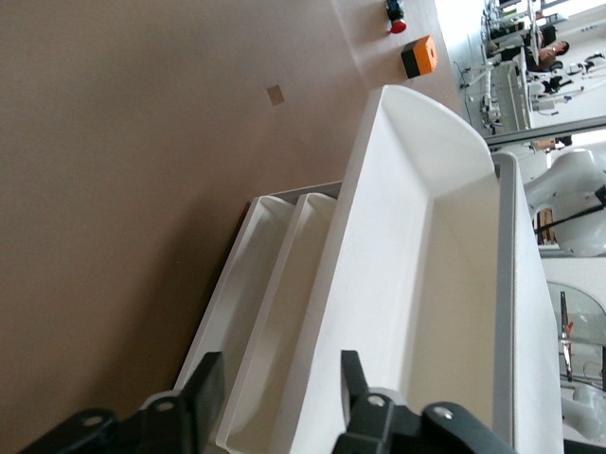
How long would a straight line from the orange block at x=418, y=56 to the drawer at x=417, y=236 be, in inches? About 28.4 inches.
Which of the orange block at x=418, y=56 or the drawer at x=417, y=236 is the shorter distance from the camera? The drawer.
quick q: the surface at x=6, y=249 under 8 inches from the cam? Nope.
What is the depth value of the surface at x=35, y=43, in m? About 0.281 meters.
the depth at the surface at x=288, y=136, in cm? About 53.2 centimeters.
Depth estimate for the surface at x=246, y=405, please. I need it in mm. About 312 millimeters.
